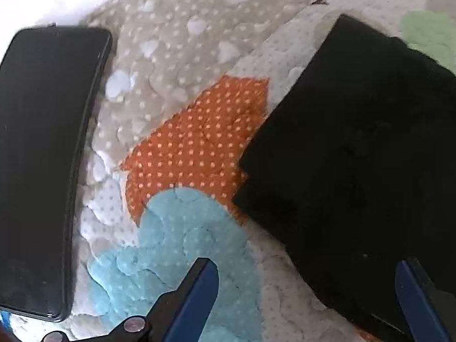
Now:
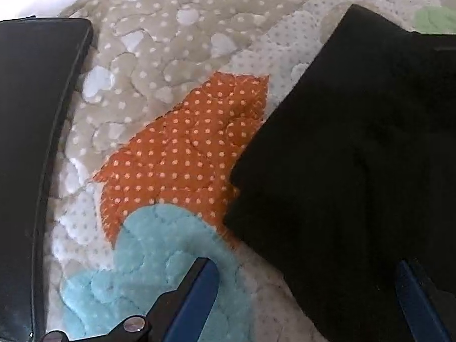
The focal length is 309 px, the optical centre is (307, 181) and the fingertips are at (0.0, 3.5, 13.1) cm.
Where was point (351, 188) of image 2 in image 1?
[341, 173]
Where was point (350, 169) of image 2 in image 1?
[340, 156]
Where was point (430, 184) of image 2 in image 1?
[411, 170]
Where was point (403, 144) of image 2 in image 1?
[389, 136]
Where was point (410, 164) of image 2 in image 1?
[392, 153]
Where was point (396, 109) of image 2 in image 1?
[379, 106]
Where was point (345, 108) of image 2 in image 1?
[334, 106]
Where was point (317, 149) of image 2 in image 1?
[311, 140]
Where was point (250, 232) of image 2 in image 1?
[256, 211]
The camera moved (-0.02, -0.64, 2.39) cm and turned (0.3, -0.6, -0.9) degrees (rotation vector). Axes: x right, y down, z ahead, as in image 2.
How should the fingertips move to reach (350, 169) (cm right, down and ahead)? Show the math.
Same point in image 1: (340, 156)
Lens distortion: small
With the camera's turn undone = (340, 156) rotated by (-0.3, 0.6, 0.9) degrees = (344, 158)
Shift in y = 158 - 169 = -11 px
Pixels from centre = 158 - 181 = -23 px
Depth = (focal length × move down - pixels from centre × move ahead) / shift = (309 × (-0.64) - (-23) × 2.39) / (-11) = (-197.76 - (-54.97)) / (-11) = -142.79 / (-11) = 13.0 cm
Right of the camera = (x - centre x) × depth / focal length = (350 - 307) × 13.0 / 309 = 1.8 cm
Down from the camera = (y - centre y) × depth / focal length = (169 - 181) × 13.0 / 309 = -0.5 cm
Offset = (right, down, depth) - fingertips = (1.8, -0.5, 13.0) - (0.0, 3.5, 13.1) = (1.8, -4.0, -0.1) cm
If I closed now, would that point be between the fingertips? no
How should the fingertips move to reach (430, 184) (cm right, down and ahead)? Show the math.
Same point in image 1: (411, 170)
Lens distortion: too large to triangulate
Estimated depth ≈ 14.1 cm
Right of the camera ≈ 6.0 cm
Down from the camera ≈ 0.2 cm
Offset = (right, down, depth) - fingertips = (6.0, 0.2, 14.1) - (0.0, 3.5, 13.1) = (6.0, -3.3, 1.0) cm
If I closed now, would that point be between the fingertips? no
